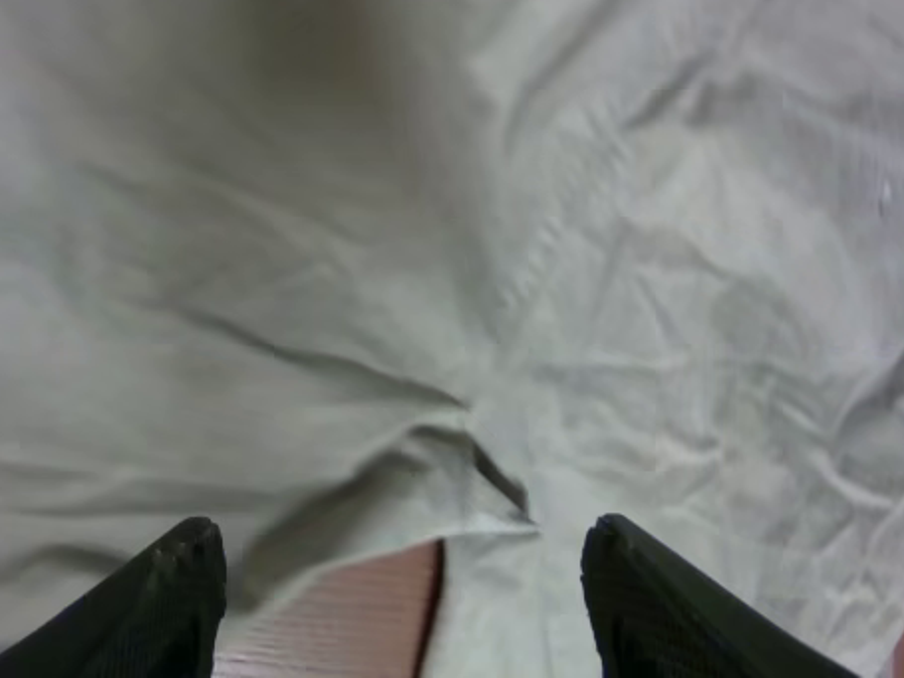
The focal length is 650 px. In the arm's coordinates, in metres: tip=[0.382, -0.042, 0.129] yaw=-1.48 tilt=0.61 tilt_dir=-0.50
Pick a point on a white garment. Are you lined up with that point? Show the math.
White garment: pixel (354, 257)
Where the gripper would land, going straight down: (257, 431)
Offset right in the image ≈ 0.034 m
Offset up in the image ≈ 0.063 m
Image right, in the arm's axes = (cos(yaw), sin(yaw)) = (cos(-1.48), sin(-1.48)) = (0.091, -0.996)
Image up, in the arm's axes = (-sin(yaw), cos(yaw)) = (0.996, 0.091)
Move = offset right * image right + offset up * image up = 0.034 * (0.091, -0.996) + 0.063 * (0.996, 0.091) = (0.066, -0.028) m
Target = tip + move = (0.382, -0.042) + (0.066, -0.028) = (0.448, -0.070) m
Length of the move = sqrt(0.066^2 + (-0.028)^2) = 0.072 m
Lined up (within 0.02 m)? 0.072 >= 0.02, so no
